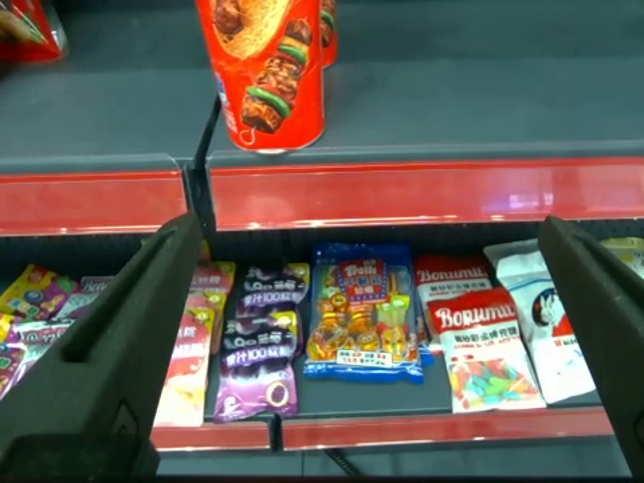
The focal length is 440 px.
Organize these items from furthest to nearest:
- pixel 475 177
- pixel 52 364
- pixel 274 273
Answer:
pixel 274 273
pixel 475 177
pixel 52 364

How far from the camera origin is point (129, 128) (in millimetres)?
309

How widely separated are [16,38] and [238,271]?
0.416 metres

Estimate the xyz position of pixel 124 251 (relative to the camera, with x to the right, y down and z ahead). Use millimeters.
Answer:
(-337, 18, 764)

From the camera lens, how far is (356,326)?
1.996ft

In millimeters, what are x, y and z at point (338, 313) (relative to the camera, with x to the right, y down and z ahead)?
(26, 103, 623)

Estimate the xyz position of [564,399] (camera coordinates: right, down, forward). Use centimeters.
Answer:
(32.3, 21.1, 56.2)

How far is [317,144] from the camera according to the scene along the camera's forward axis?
0.923ft

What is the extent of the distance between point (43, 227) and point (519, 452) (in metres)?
0.932

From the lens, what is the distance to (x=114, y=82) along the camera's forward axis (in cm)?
36.3

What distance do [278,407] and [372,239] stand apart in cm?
30.4

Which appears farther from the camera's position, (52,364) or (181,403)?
(181,403)

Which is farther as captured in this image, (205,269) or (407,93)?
(205,269)

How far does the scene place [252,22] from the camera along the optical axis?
0.736 feet

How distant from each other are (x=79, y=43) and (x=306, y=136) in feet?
0.955

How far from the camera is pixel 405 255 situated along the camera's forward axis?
696mm

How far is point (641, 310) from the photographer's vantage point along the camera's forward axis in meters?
0.090

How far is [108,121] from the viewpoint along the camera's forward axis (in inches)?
12.55

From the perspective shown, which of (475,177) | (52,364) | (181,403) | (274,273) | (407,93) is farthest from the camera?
(274,273)

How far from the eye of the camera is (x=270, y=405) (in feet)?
1.815

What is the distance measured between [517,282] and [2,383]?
751 millimetres

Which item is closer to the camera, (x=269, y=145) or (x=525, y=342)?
(x=269, y=145)

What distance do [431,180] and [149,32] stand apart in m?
0.333
